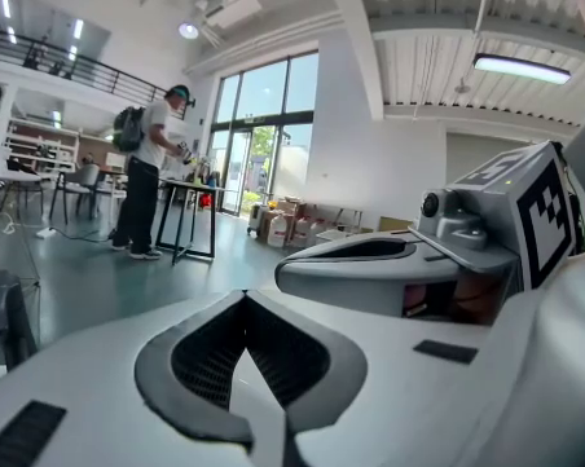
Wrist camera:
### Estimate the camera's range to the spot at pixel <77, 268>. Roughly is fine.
~89 centimetres

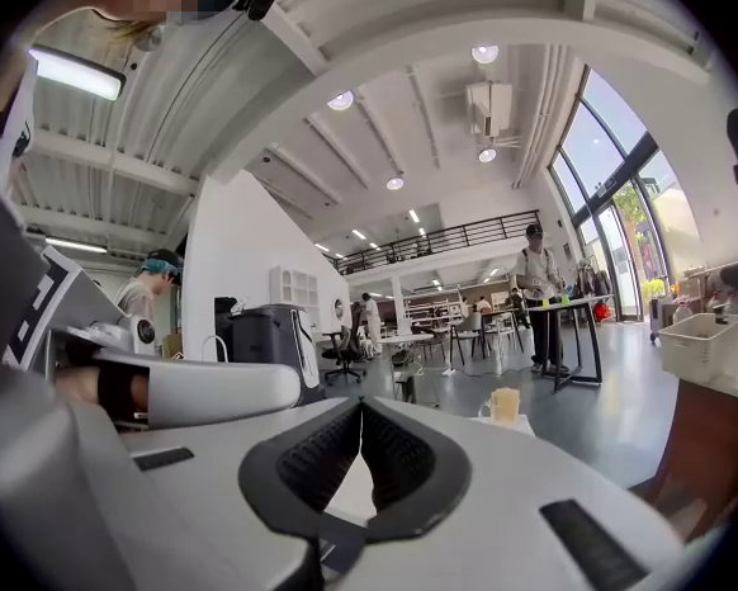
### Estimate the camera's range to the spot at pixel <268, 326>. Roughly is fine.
~143 centimetres

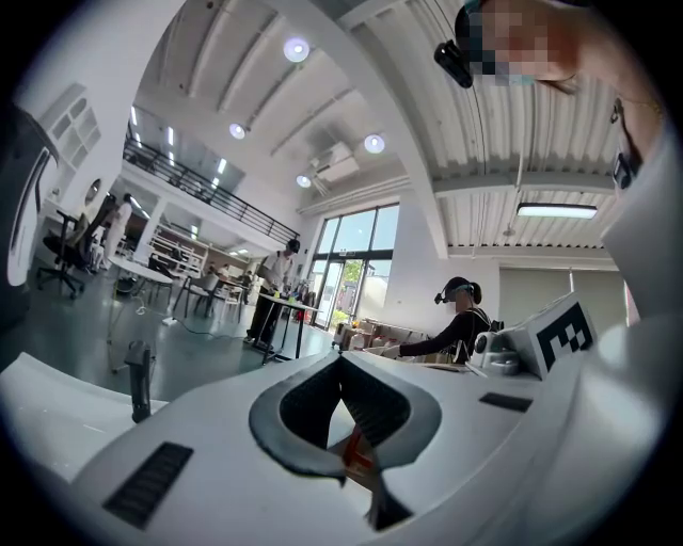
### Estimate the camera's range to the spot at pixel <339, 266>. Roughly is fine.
~545 centimetres

